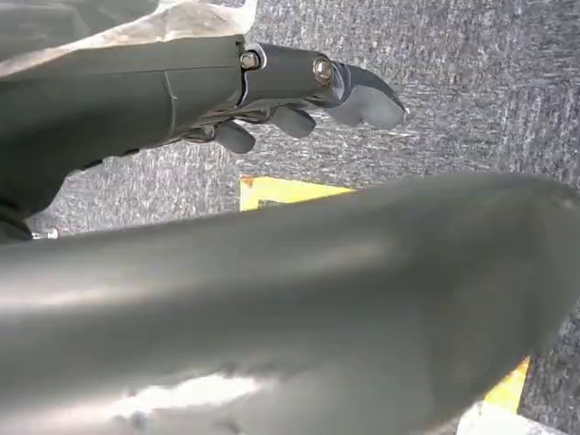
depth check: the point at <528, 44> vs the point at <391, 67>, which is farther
the point at <391, 67>

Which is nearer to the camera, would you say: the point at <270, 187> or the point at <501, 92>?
the point at <501, 92>

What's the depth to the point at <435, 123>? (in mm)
587 millimetres

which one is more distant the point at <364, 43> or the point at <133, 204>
the point at <133, 204>

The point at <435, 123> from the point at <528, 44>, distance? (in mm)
154 millimetres

